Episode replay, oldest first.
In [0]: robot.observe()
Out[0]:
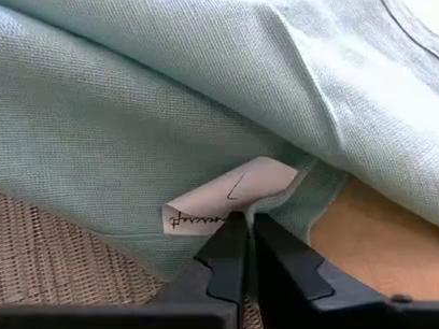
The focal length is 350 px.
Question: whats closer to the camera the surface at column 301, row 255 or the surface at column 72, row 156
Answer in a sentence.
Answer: The surface at column 301, row 255 and the surface at column 72, row 156 differ in depth, and the closer of them is the surface at column 301, row 255.

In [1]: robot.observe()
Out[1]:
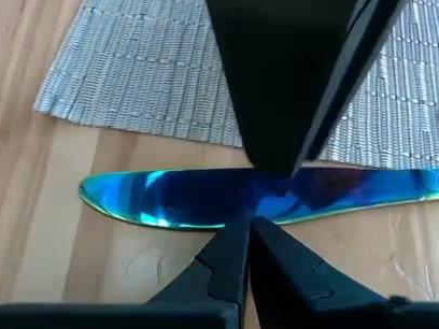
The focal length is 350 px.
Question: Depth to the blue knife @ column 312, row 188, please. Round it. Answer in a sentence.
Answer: By my estimate, the blue knife @ column 312, row 188 is 11 centimetres from the camera.

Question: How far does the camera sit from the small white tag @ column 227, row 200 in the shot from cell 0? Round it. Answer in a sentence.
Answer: The range from the camera to the small white tag @ column 227, row 200 in the shot from cell 0 is 10 centimetres.

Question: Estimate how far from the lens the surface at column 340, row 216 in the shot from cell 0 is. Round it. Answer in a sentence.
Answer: The image puts the surface at column 340, row 216 in the shot from cell 0 at a depth of 11 centimetres.

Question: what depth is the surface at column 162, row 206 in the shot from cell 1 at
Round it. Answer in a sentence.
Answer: The surface at column 162, row 206 in the shot from cell 1 sits 11 centimetres from the camera.

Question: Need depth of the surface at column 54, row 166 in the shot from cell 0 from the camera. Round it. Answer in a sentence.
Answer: The camera's distance to the surface at column 54, row 166 in the shot from cell 0 comes out to 10 centimetres.

